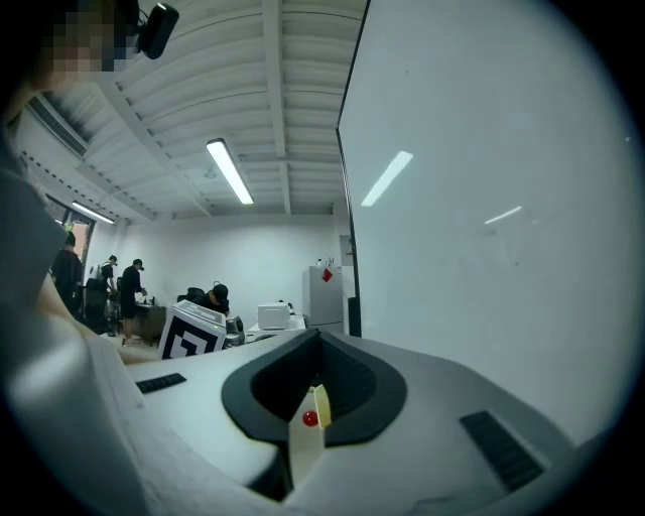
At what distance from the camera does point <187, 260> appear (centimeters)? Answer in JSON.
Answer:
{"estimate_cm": 244.5}
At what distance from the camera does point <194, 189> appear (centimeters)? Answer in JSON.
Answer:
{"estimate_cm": 205.1}
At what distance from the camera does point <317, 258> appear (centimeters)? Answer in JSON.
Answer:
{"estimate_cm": 269.7}
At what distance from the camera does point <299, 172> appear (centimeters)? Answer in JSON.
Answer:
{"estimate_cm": 206.1}
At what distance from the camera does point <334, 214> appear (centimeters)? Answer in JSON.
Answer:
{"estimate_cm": 277.3}
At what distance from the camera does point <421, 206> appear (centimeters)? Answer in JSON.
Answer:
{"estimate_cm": 14.2}
